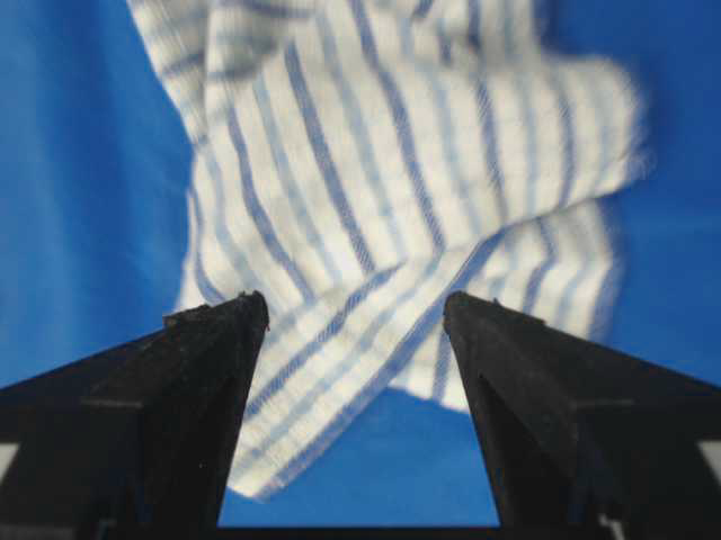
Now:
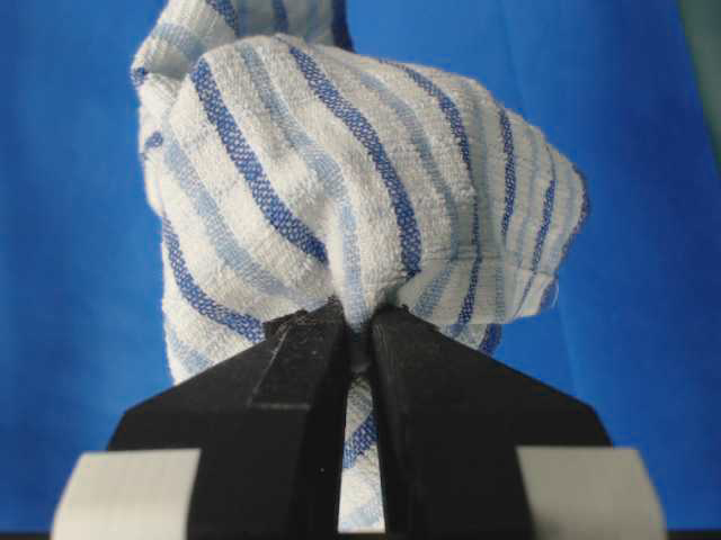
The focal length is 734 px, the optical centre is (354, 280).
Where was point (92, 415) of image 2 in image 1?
out of view
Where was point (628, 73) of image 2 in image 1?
out of view
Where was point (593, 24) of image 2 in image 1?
out of view
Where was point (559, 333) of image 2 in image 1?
out of view
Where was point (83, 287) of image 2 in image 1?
out of view
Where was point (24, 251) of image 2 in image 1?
out of view
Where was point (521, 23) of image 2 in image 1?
out of view
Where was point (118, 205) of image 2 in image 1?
out of view
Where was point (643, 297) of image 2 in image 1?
out of view
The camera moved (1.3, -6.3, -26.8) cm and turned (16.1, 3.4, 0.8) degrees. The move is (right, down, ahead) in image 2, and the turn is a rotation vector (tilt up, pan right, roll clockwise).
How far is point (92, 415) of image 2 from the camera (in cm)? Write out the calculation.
In image 1: out of view, so can't triangulate
Estimated depth ≈ 52.8 cm
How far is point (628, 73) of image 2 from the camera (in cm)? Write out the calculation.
In image 1: out of view, so can't triangulate
Estimated depth ≈ 59.3 cm
